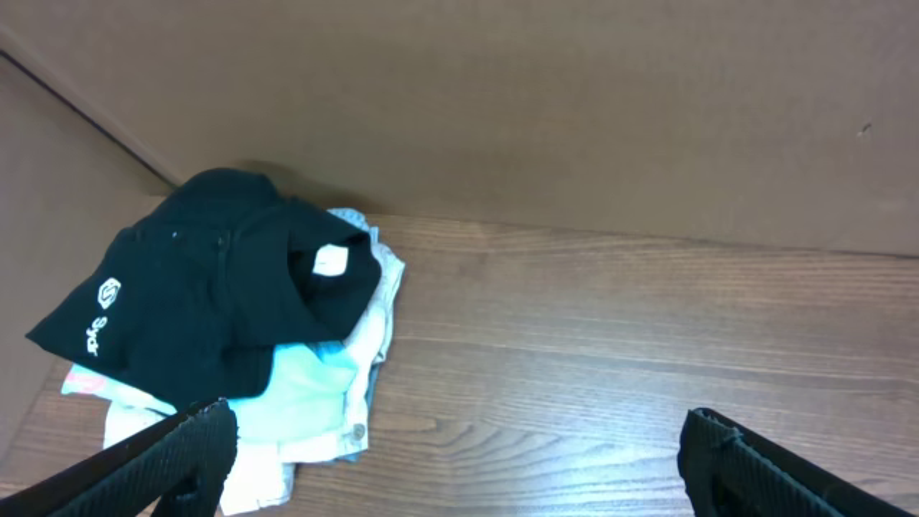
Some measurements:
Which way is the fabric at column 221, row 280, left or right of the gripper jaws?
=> left
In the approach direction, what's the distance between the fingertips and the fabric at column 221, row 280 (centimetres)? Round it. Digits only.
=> 26
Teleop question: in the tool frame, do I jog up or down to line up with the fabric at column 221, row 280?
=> down
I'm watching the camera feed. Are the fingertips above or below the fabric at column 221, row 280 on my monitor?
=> below
